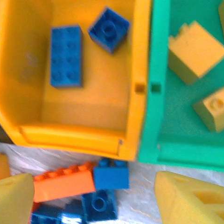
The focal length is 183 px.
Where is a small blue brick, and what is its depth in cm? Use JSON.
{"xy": [108, 29], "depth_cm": 18.6}
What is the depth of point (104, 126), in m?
0.197
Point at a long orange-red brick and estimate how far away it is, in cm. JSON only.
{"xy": [64, 182], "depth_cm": 17.4}
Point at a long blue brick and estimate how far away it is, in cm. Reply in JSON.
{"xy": [66, 56], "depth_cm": 18.9}
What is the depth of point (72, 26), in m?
0.189
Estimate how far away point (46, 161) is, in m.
0.212
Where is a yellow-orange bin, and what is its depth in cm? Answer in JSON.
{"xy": [143, 70], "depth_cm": 11.9}
